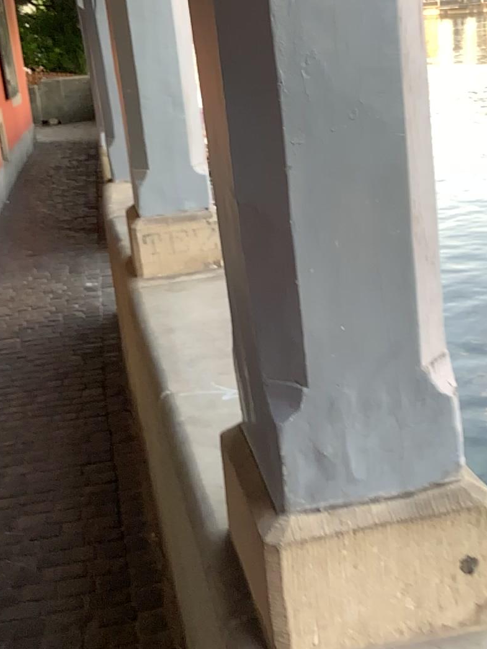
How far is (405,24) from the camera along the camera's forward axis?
3.35 ft

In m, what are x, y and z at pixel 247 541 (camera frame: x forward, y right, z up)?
(1.24, 0.01, -0.27)

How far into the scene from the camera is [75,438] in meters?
3.78

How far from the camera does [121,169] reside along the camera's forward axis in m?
3.12

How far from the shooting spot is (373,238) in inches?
42.6

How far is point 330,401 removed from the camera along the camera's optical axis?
1.13 metres

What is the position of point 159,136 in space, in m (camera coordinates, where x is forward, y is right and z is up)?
(3.08, -0.26, 0.58)

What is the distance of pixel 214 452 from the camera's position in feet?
5.73

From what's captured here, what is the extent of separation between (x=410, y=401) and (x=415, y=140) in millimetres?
299

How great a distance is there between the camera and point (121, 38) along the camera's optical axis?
9.95 ft

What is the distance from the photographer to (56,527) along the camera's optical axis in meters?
3.11

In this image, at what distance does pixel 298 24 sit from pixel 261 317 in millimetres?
323

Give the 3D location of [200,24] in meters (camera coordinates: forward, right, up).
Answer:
(1.14, -0.05, 0.35)

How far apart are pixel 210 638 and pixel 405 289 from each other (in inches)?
30.5

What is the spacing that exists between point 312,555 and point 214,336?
1271mm

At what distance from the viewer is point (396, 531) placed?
3.79ft
